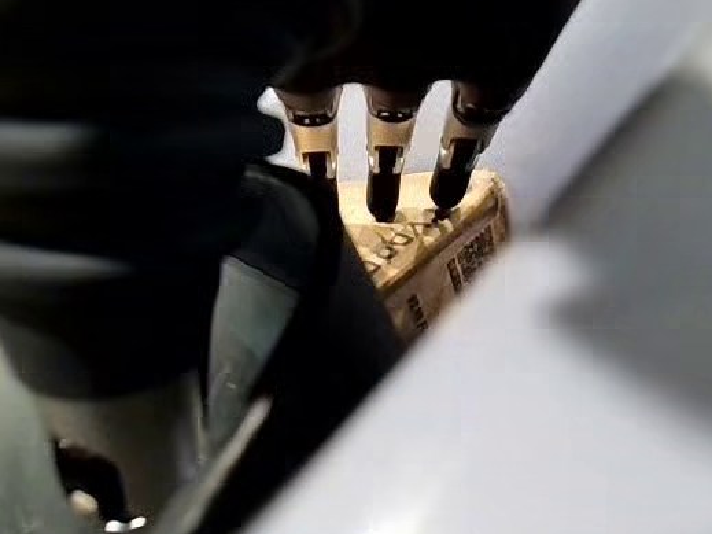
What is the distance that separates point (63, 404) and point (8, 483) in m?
0.114

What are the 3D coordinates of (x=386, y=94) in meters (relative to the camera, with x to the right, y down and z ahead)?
(0.008, -0.043, 0.110)

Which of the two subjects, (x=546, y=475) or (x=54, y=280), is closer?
(x=54, y=280)

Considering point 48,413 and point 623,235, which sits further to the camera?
point 623,235

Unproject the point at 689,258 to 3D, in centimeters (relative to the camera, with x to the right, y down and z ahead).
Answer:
(8.6, -0.2, 11.1)

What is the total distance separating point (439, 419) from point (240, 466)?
1.71 inches

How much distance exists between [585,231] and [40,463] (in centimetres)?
19.4

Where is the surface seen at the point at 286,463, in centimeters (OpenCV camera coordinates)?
(-1.5, 4.1, 8.8)

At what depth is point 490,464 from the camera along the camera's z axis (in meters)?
0.085

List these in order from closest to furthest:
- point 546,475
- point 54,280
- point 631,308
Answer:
point 54,280
point 546,475
point 631,308

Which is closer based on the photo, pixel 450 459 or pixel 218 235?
pixel 218 235

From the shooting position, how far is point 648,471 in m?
0.077

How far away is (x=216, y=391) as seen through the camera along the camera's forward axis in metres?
0.105

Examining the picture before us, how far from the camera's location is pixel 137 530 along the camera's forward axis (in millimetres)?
84

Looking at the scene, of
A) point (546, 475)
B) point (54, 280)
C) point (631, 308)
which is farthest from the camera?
point (631, 308)

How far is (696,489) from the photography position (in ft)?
0.239

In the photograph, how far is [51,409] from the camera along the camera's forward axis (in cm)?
6.9

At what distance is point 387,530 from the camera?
81 mm

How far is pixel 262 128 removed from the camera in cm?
6.2

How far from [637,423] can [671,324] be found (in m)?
0.029

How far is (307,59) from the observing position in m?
0.067

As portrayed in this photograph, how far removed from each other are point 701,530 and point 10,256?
0.110 m
